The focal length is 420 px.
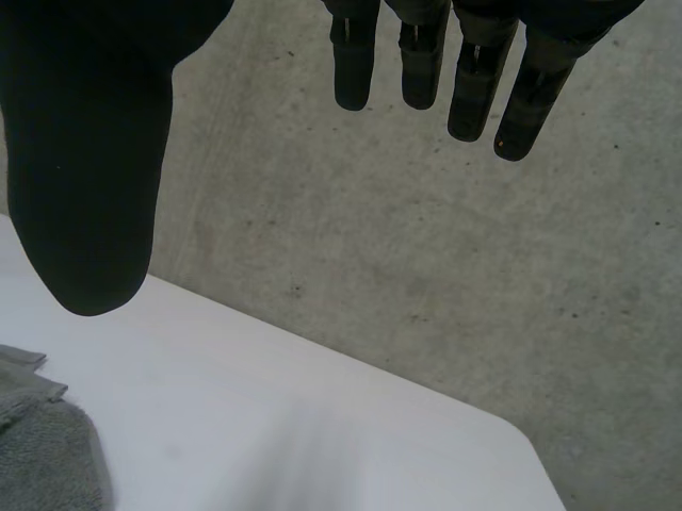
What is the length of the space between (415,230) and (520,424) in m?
0.381

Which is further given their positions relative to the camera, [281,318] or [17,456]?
[281,318]

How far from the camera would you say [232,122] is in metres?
0.668

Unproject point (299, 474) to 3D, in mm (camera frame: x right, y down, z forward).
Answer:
(-37, 222, 416)

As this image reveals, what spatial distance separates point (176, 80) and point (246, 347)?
0.437 meters

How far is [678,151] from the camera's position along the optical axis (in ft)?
1.964

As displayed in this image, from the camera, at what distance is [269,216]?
690mm

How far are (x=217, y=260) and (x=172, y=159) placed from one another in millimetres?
183

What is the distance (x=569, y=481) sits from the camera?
723 millimetres

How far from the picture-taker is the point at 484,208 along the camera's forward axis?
64.7cm

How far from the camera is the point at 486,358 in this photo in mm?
694

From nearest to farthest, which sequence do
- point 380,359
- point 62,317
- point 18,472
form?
1. point 18,472
2. point 62,317
3. point 380,359

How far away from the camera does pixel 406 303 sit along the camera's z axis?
691 mm

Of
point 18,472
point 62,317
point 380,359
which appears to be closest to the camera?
point 18,472

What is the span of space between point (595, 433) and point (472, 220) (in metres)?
0.422

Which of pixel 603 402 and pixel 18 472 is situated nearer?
pixel 18 472

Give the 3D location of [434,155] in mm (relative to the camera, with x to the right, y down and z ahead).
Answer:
(148, -147, 642)

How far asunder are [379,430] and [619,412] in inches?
17.23

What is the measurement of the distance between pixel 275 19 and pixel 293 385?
538 millimetres

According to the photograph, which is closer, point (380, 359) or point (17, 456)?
point (17, 456)

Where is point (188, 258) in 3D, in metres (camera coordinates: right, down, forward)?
(-0.256, 0.011, 0.722)

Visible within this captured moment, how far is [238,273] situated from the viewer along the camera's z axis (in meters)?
0.716

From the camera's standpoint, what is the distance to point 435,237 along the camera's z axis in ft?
2.181
